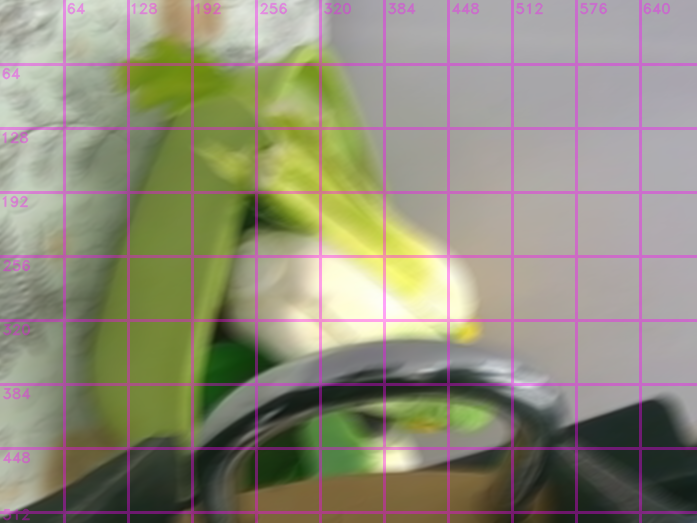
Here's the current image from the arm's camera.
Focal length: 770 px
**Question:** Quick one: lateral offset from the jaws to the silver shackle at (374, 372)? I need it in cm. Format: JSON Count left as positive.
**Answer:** {"left_cm": -0.2}

